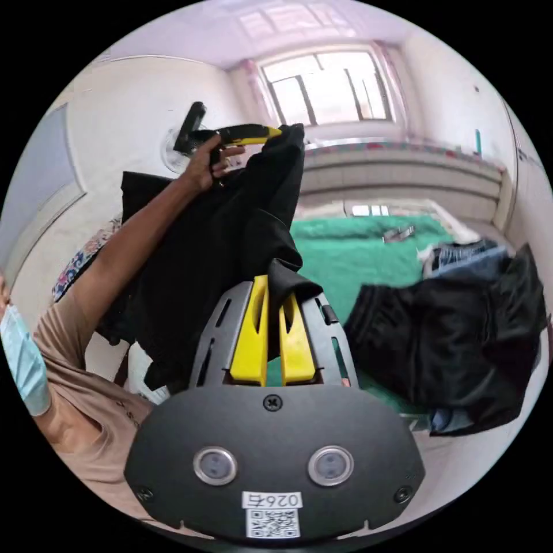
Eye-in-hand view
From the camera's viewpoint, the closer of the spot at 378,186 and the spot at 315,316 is the spot at 315,316.
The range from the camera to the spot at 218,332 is 2.9 in.
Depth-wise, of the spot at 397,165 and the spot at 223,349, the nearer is the spot at 223,349.
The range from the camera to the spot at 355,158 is 43.9 in.
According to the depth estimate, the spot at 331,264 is 21.0 in from the camera.
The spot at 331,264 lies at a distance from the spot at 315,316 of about 19.0 in.
